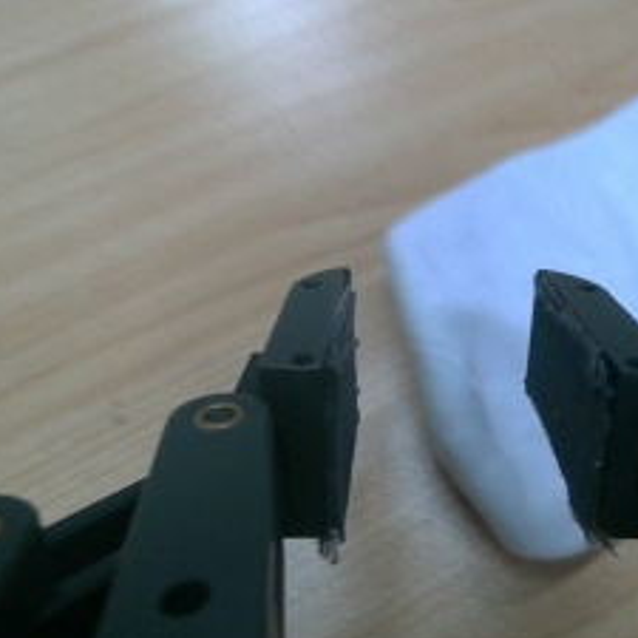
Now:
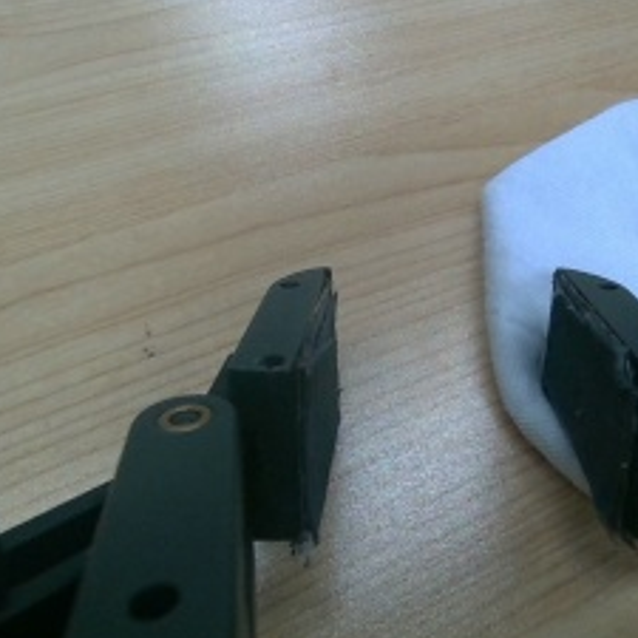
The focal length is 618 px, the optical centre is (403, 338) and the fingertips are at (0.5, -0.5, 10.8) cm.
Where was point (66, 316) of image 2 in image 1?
[54, 396]
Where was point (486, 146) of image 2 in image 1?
[393, 203]
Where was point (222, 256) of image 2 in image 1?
[173, 332]
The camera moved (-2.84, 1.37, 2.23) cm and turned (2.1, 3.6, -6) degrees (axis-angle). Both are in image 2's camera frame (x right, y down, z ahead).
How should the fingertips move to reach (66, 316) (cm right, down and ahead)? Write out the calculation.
Match in image 1: (54, 396)
Lens distortion: small
With the camera's turn undone = (54, 396) rotated by (-2.1, -3.6, 6) degrees = (-6, 381)
Parallax in x = -6 − 66 = -72 px
Pixels from centre = -6 − 403 = -409 px
Depth = (focal length × move right − pixels from centre × move ahead) / parallax = (618 × (-2.84) − (-409) × 2.23) / (-72) = (-1755.12 − (-912.07)) / (-72) = -843.05 / (-72) = 11.7 cm
Right of the camera = (x − centre x) × depth / focal length = (66 − 403) × 11.7 / 618 = -6.4 cm
Down from the camera = (y − centre y) × depth / focal length = (316 − 338) × 11.7 / 618 = -0.4 cm
Offset = (right, down, depth) − fingertips = (-6.4, -0.4, 11.7) − (0.5, -0.5, 10.8) = (-6.9, 0.1, 0.9) cm
Between the fingers? no
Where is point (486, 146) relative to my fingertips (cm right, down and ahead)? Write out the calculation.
Match in image 1: (393, 203)
Lens distortion: small
With the camera's turn undone = (393, 203) rotated by (-2.1, -3.6, 6) degrees = (367, 224)
Parallax in x = 367 − 486 = -119 px
Pixels from centre = 367 − 403 = -36 px
Depth = (focal length × move right − pixels from centre × move ahead) / parallax = (618 × (-2.84) − (-36) × 2.23) / (-119) = (-1755.12 − (-80.28)) / (-119) = -1674.84 / (-119) = 14.1 cm
Right of the camera = (x − centre x) × depth / focal length = (486 − 403) × 14.1 / 618 = 1.9 cm
Down from the camera = (y − centre y) × depth / focal length = (146 − 338) × 14.1 / 618 = -4.4 cm
Offset = (right, down, depth) − fingertips = (1.9, -4.4, 14.1) − (0.5, -0.5, 10.8) = (1.4, -3.9, 3.3) cm
Between the fingers? no
